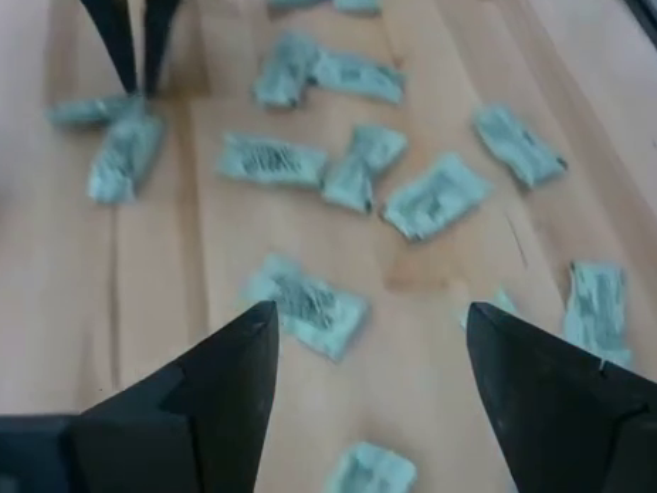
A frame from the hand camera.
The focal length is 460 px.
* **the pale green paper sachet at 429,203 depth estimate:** 0.252 metres
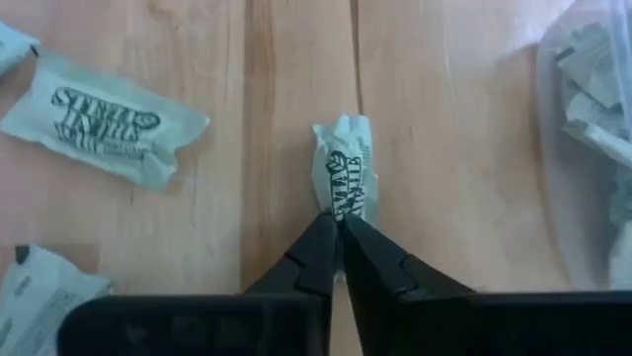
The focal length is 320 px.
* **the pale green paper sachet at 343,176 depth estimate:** 0.108 metres
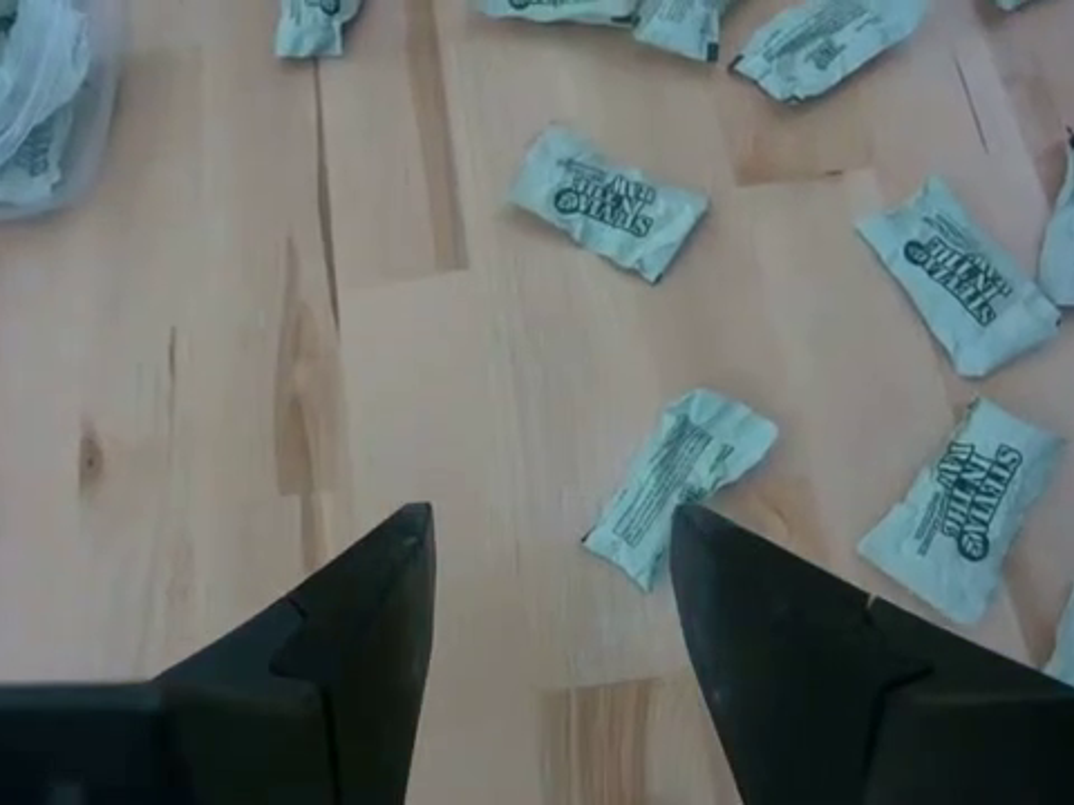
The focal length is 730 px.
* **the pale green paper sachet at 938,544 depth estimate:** 0.193 metres
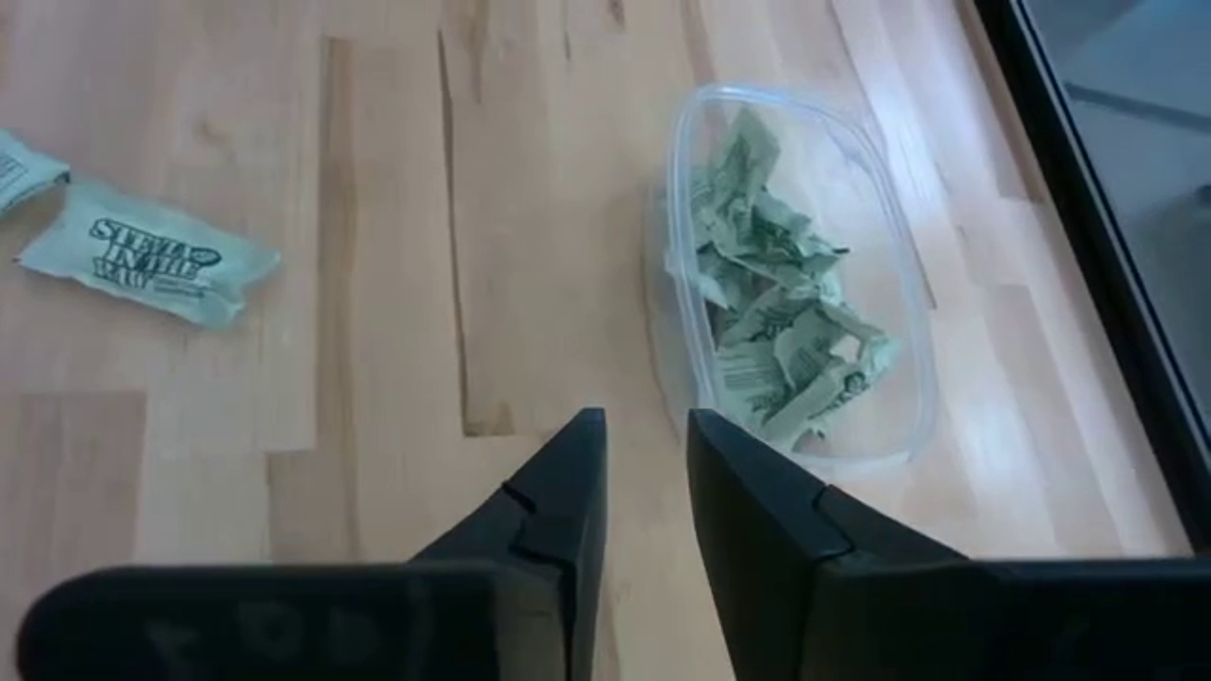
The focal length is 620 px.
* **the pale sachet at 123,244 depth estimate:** 0.176 metres
